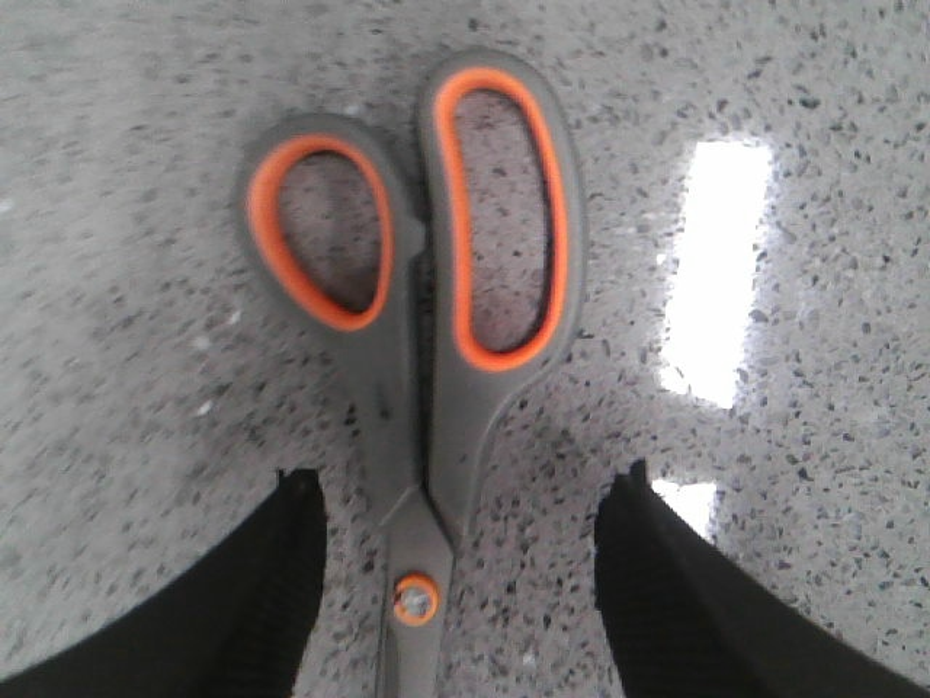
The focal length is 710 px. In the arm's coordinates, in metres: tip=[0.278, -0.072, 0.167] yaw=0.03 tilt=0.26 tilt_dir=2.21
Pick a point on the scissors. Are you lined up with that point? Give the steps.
Scissors: at (436, 364)
Spot straight below the gripper: (489, 443)
Offset right in the image ≈ -0.013 m
Offset up in the image ≈ 0.016 m
Image right, in the arm's axes = (cos(yaw), sin(yaw)) = (cos(0.03), sin(0.03)) = (1.000, 0.030)
Image up, in the arm's axes = (-sin(yaw), cos(yaw)) = (-0.030, 1.000)
Move = offset right * image right + offset up * image up = -0.013 * (1.000, 0.030) + 0.016 * (-0.030, 1.000) = (-0.013, 0.016) m
New position = tip + move = (0.278, -0.072) + (-0.013, 0.016) = (0.265, -0.056) m
Distance to move = sqrt((-0.013)^2 + 0.016^2) = 0.021 m
Lined up (within 0.02 m)? 0.021 >= 0.02, so no
